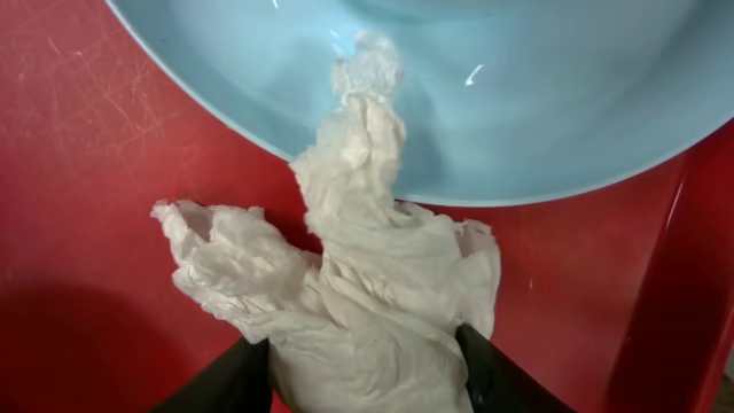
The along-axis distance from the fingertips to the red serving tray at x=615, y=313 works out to 16 mm.
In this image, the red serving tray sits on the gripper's right.
